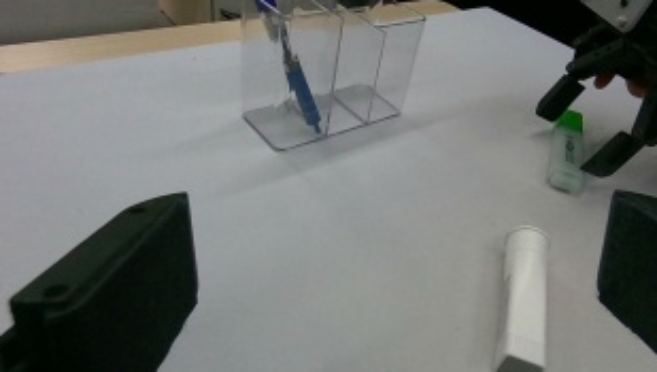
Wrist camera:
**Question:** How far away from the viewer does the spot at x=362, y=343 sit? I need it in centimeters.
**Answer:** 22.7

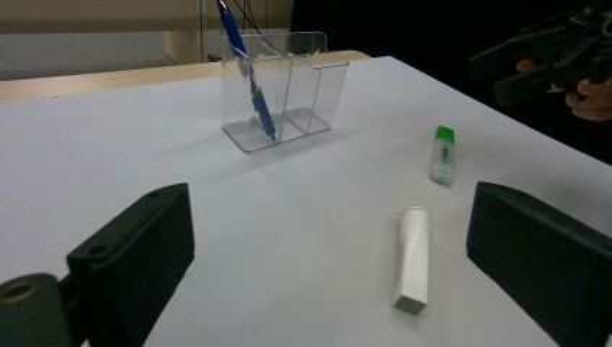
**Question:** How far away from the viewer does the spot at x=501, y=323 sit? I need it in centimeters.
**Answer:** 23.0

